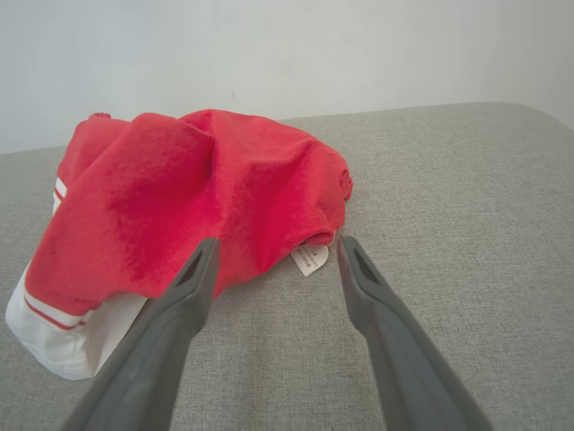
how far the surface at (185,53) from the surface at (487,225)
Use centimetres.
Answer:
54.9cm
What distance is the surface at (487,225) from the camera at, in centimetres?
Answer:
21.9cm
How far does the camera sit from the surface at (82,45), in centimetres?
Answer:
53.6cm
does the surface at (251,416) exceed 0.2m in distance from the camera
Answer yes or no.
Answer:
no
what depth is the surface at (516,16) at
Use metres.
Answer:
0.481m
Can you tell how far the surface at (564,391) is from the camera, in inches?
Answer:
5.4in
